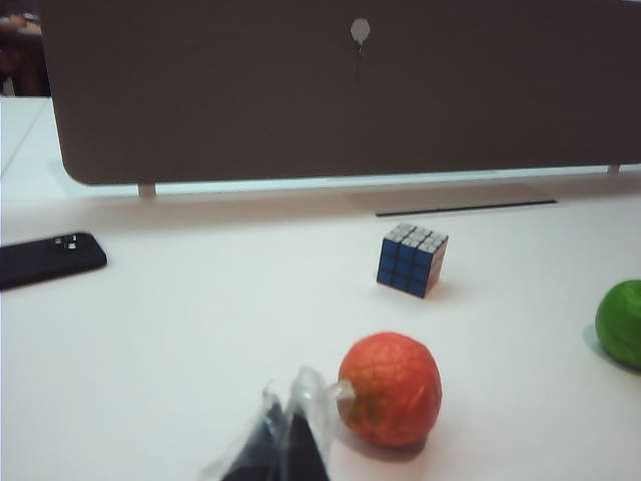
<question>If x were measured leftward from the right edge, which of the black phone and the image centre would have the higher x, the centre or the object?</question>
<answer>The object</answer>
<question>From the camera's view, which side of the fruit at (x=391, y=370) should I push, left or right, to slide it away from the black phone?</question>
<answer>Left</answer>
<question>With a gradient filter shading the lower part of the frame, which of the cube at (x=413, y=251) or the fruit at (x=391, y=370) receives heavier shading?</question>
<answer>The fruit</answer>
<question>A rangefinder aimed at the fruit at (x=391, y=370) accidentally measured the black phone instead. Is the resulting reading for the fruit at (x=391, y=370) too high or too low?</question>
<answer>Too high</answer>
